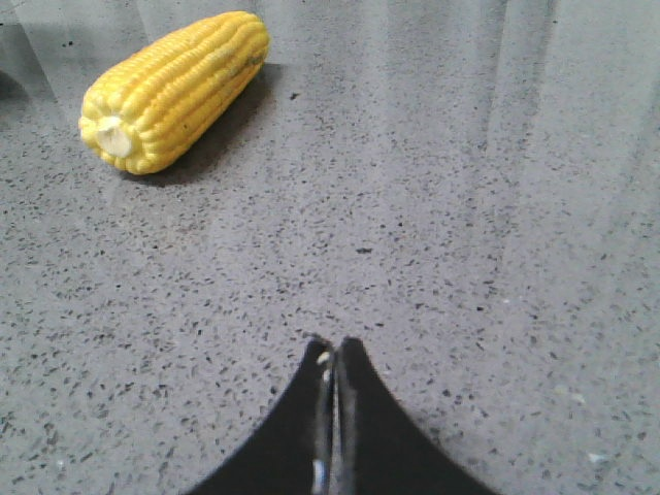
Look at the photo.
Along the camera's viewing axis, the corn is 22.9cm out.
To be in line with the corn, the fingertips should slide 8.1cm left.
